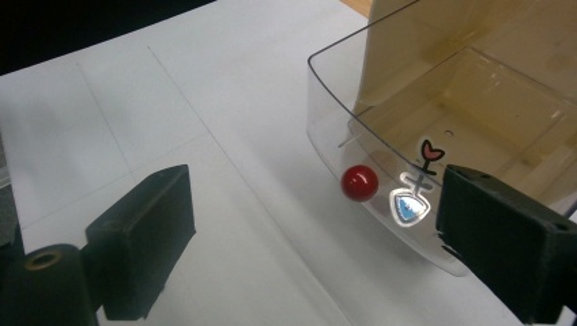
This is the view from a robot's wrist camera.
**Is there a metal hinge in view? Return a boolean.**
false

**the depth at the point at 540,146 (centimeters)? Digits only.**
26.3

**What's the camera's distance to the point at 154,50 (centimeters)? Digits only.**
41.4

**I'd like to know how much farther the point at 138,166 is than the small red knob at 359,182 from where the camera is. (Unit: centimeters) Digits only. Write "missing" for anything that's not in the picture.**
17.8

